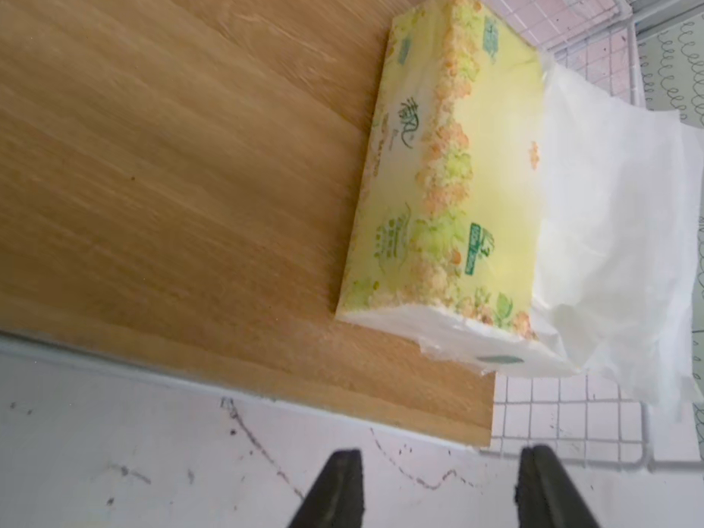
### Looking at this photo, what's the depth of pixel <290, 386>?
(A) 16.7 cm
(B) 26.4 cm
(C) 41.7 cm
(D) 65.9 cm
A

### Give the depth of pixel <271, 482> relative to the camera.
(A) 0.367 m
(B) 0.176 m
B

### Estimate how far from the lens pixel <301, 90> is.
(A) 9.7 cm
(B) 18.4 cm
B

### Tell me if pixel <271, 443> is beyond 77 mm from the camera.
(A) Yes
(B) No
A

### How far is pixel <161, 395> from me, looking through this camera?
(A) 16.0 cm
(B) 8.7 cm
A

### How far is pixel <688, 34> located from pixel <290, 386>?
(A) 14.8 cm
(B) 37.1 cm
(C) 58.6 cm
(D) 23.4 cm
C

